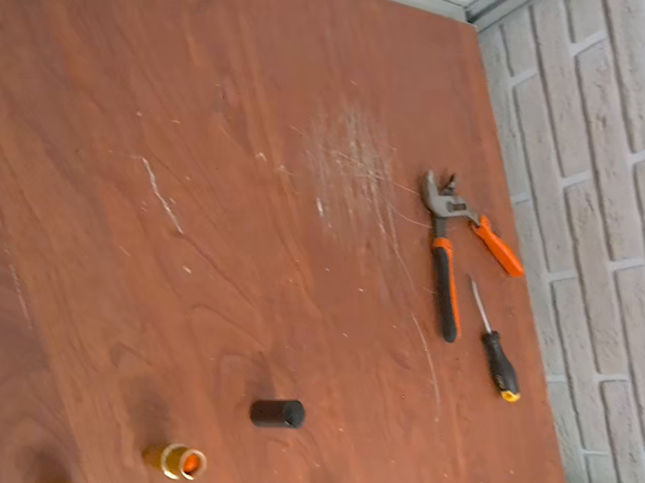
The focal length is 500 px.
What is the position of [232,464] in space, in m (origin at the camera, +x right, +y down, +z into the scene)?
(-0.068, 0.159, 0.370)

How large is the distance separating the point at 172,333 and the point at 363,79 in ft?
1.03

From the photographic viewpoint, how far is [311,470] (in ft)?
1.34

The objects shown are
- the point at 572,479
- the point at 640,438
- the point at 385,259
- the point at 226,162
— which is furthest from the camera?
the point at 572,479

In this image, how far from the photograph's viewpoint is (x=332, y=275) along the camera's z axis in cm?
46.5

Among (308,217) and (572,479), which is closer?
(308,217)

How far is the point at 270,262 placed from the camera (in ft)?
1.41

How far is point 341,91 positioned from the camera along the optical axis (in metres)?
0.52

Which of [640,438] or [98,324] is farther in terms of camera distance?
[640,438]

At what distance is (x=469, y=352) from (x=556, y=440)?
24.2 cm

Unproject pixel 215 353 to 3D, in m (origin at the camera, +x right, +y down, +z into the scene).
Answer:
(-0.079, 0.081, 0.382)

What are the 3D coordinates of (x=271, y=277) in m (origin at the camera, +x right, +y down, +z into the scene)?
(-0.041, 0.031, 0.426)

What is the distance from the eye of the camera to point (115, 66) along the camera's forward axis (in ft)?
1.28

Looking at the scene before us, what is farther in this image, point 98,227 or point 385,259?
point 385,259

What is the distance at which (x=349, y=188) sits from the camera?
50.0 centimetres

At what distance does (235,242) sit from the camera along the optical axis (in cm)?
41.4

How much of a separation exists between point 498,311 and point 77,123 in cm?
49.1

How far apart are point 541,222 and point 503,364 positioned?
9.21 inches

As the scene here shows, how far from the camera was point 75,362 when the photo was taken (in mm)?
327

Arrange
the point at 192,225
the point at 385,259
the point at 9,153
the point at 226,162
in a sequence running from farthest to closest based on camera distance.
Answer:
1. the point at 385,259
2. the point at 226,162
3. the point at 192,225
4. the point at 9,153

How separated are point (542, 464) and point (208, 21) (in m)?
0.62

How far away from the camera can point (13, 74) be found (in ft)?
1.15

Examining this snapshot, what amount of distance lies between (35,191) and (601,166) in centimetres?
62.6
